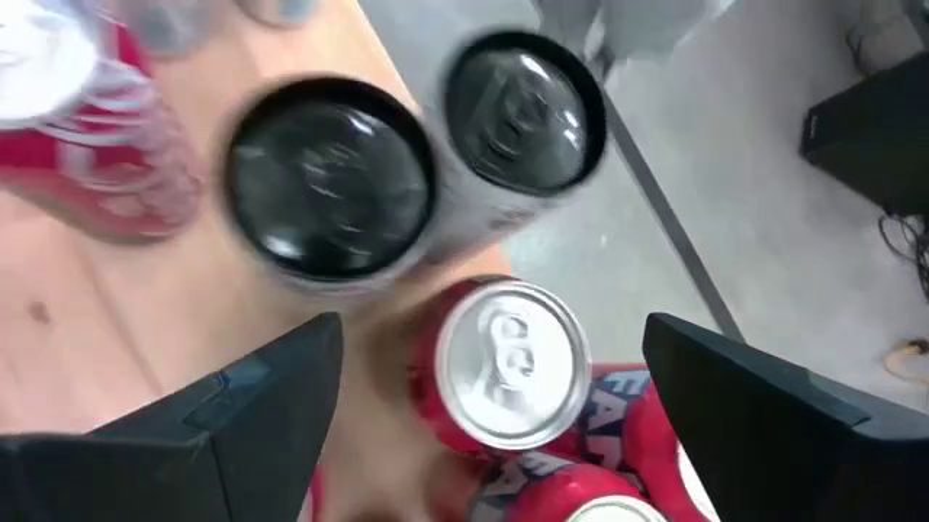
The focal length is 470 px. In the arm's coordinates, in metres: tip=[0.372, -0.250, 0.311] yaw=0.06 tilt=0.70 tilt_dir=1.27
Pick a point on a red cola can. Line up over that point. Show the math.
Red cola can: pixel (511, 364)
Where the gripper would land: (453, 354)
Offset right in the picture ≈ 0.020 m
Offset up in the picture ≈ -0.003 m
Picture right, in the arm's axes = (cos(yaw), sin(yaw)) = (cos(0.06), sin(0.06)) = (0.998, 0.060)
Picture up, in the arm's axes = (-sin(yaw), cos(yaw)) = (-0.060, 0.998)
Move = offset right × picture right + offset up × picture up = 0.020 × (0.998, 0.060) + (-0.003) × (-0.060, 0.998) = (0.020, -0.002) m
New position = tip + move = (0.372, -0.250) + (0.020, -0.002) = (0.392, -0.252) m
Length of the move = √(0.020² + (-0.002)²) = 0.02010 m
Lined up before moving (within 0.02 m)? 0.02010 ≥ 0.02, so no
